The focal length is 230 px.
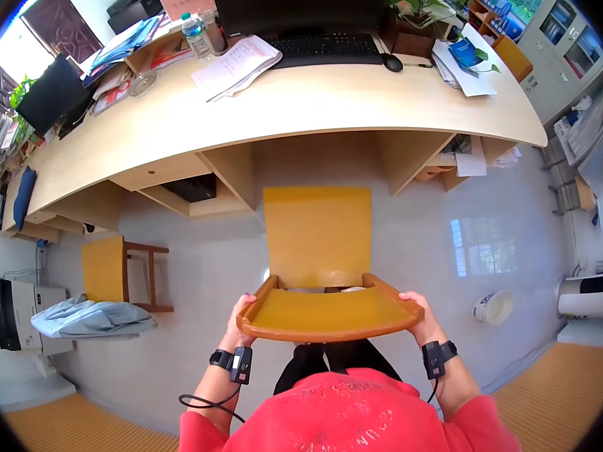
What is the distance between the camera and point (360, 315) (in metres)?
0.391

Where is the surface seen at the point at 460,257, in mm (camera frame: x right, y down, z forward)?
(2685, 545, 3245)

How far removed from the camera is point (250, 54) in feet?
1.904

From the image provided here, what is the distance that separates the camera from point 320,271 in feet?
2.607

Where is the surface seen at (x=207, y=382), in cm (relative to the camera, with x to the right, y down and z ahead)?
(-16.3, 27.0, 30.9)

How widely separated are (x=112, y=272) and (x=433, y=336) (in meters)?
1.149

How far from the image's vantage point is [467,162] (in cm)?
83.2

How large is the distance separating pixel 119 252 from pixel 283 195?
0.772m

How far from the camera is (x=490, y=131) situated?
0.576 meters

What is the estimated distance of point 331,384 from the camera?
0.821 ft

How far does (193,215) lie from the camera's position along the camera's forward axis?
1223mm

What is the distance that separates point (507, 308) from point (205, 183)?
70.01 inches

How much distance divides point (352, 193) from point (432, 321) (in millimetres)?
480

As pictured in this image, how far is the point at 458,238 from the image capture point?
10.228 feet

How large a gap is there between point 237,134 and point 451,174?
1.176m

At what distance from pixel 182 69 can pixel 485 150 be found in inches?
54.21

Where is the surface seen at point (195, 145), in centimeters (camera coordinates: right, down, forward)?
(-30.6, -23.3, 59.3)

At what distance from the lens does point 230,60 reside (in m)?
0.608
